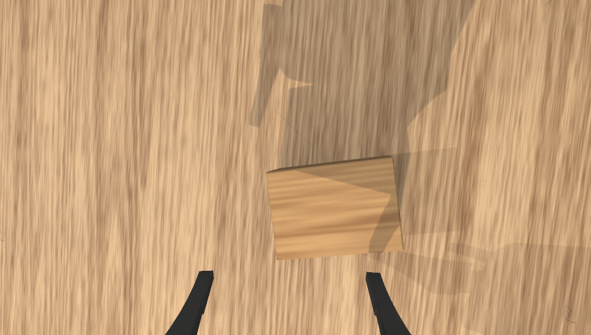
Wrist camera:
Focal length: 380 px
<question>How far is it from the surface at (91,202) over to the block located at (335,209)?</question>
<answer>14.7 centimetres</answer>
<question>Who's closer to the camera, the block located at (335,209) or the surface at (91,202)?</question>
<answer>the block located at (335,209)</answer>
<question>Report the depth value at the surface at (320,260).</question>
<answer>20.3 centimetres</answer>
<question>What's the distance to the surface at (244,235) from the camera position?</question>
<answer>20.9 centimetres</answer>
<question>Report the point-to-point distance between the surface at (320,260) and the surface at (350,16).</question>
<answer>12.6 centimetres</answer>
<question>Range to the surface at (429,160)?</question>
<answer>19.1 centimetres</answer>
<question>how far between the surface at (429,160) and the surface at (82,295)</question>
<answer>21.2 centimetres</answer>
